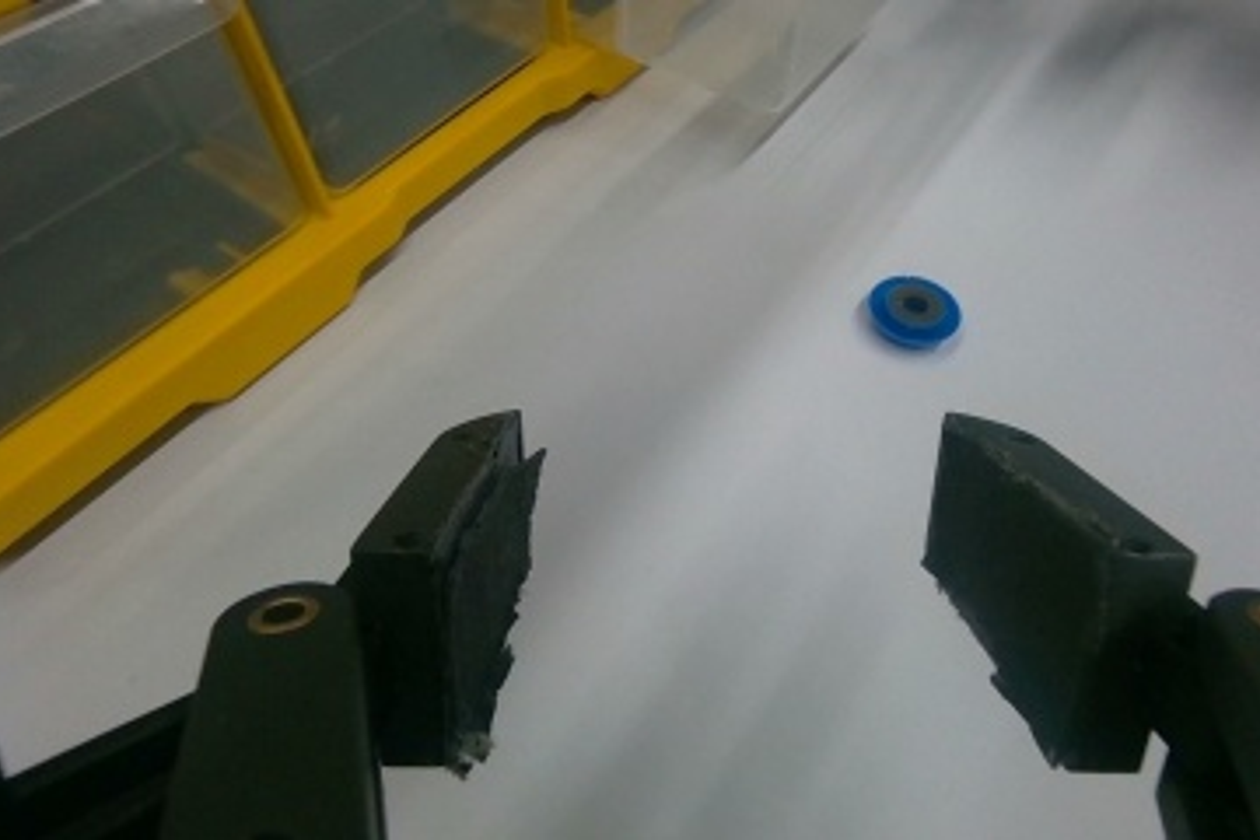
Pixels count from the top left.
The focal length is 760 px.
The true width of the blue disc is 2.7 cm.
